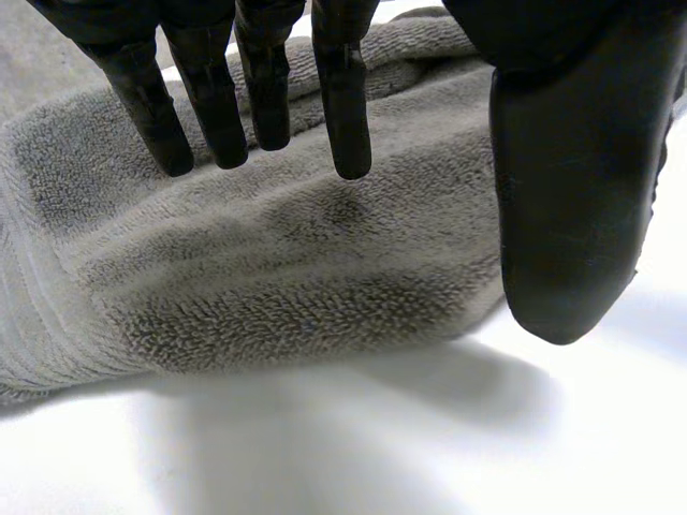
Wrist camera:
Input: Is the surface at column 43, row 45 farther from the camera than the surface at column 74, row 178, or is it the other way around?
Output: the surface at column 43, row 45
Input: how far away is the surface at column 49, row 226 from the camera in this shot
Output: 7.7 inches
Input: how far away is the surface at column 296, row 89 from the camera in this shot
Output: 10.2 inches
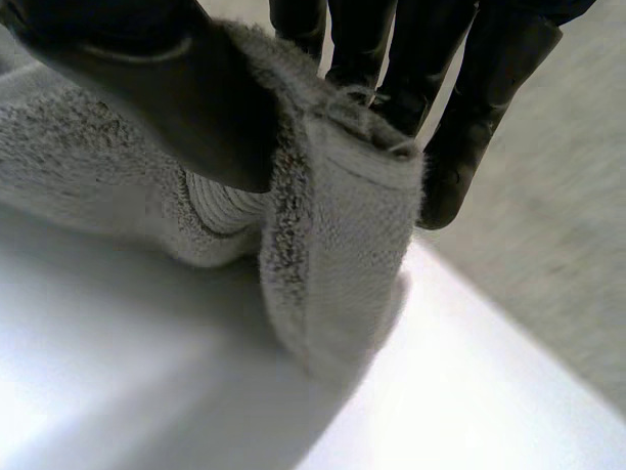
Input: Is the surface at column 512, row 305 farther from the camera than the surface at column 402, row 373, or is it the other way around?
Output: the surface at column 512, row 305
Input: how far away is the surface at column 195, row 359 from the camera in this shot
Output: 14.1 inches
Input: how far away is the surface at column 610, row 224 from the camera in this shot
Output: 22.1 inches
